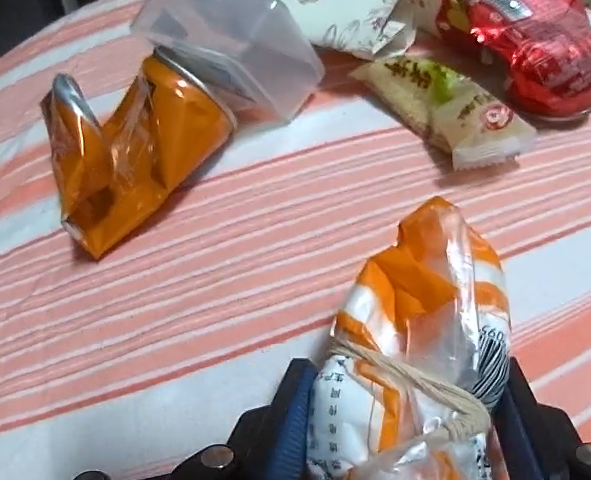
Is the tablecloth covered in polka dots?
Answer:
No, the tablecloth has stripes, not polka dots.
Is the camera more than 60 mm away from the spot at pixel <64, 349>? True or false?
Answer:
True
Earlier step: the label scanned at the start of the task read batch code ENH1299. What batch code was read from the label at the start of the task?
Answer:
The batch code read from the label was ENH1299.
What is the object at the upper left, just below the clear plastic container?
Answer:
A crushed can
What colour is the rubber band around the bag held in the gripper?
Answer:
The rubber band is beige.
